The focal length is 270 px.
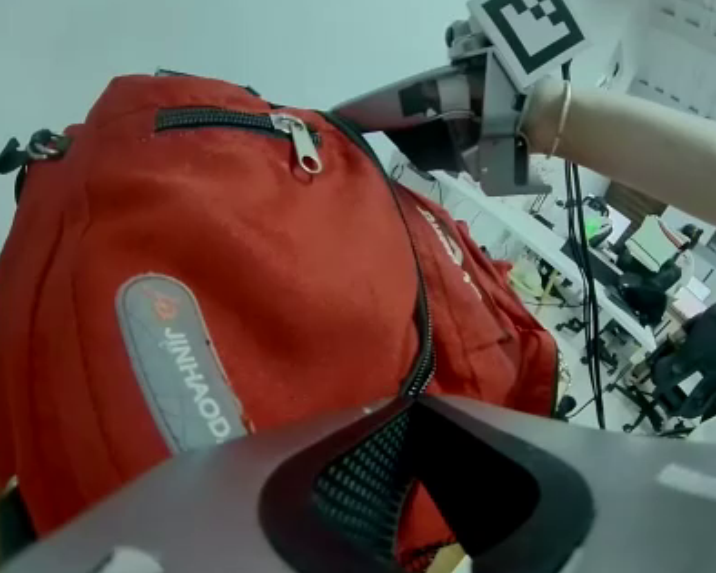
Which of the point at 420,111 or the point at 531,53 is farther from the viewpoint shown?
the point at 420,111

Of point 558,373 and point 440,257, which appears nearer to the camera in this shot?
point 440,257

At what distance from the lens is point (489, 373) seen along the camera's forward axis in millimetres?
164

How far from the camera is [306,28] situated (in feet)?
1.927

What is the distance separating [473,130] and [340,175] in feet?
0.373

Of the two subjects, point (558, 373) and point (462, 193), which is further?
point (462, 193)

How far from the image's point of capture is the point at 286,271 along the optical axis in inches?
3.99

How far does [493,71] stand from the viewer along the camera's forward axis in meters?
0.130

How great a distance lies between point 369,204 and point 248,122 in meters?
0.080

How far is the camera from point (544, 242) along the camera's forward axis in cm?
77.6

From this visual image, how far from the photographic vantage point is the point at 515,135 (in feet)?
0.511

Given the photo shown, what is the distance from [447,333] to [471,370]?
28mm

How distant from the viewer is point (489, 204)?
33.71 inches

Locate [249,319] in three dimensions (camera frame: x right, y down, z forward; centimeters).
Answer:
(-3.7, 1.1, 9.3)

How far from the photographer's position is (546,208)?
1.495m

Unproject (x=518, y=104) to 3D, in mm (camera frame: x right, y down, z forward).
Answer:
(104, -122, 140)

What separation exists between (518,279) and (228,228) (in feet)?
7.163
